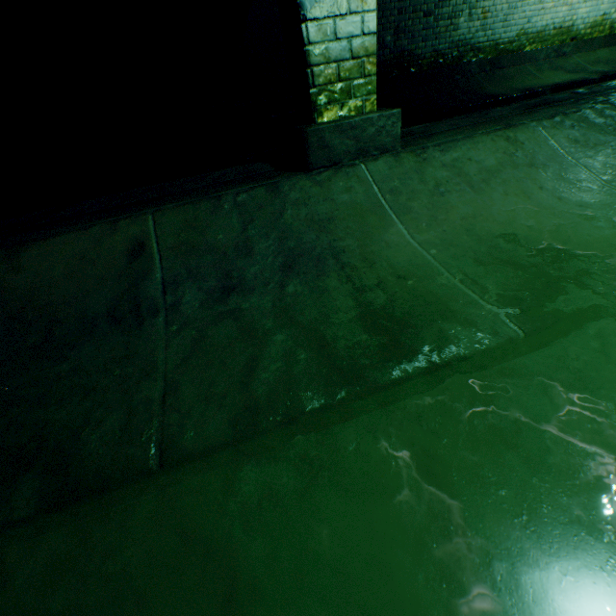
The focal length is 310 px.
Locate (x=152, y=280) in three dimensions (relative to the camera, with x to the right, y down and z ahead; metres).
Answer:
(-0.75, -0.13, 1.49)

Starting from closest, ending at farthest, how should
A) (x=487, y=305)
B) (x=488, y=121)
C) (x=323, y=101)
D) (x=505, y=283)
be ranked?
1. (x=487, y=305)
2. (x=505, y=283)
3. (x=323, y=101)
4. (x=488, y=121)

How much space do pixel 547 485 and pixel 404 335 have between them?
1.84 feet

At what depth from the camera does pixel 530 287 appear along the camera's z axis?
49.1 inches

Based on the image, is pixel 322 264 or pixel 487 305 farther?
pixel 322 264

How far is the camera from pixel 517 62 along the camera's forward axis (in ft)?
22.3

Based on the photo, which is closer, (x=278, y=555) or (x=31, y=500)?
(x=278, y=555)

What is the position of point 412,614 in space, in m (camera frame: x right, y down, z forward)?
(0.22, 0.65, 0.66)

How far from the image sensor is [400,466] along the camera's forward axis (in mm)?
900

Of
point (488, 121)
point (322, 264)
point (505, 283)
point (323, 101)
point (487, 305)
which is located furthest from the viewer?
point (488, 121)

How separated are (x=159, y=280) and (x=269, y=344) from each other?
0.70 metres

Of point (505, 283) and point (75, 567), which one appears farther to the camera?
point (505, 283)

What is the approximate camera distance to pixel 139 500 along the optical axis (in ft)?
3.06

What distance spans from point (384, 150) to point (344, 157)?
0.91 feet

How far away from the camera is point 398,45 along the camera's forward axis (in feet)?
19.9

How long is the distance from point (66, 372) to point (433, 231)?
69.9 inches

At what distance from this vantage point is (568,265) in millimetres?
1321

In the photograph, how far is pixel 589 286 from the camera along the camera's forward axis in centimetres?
121

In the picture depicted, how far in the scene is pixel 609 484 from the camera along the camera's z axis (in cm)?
79

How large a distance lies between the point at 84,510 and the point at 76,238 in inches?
51.5

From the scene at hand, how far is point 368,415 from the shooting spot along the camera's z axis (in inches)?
41.3

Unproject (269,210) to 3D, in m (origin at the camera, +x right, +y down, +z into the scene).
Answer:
(-0.22, -0.54, 1.70)

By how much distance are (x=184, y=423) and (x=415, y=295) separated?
996 mm
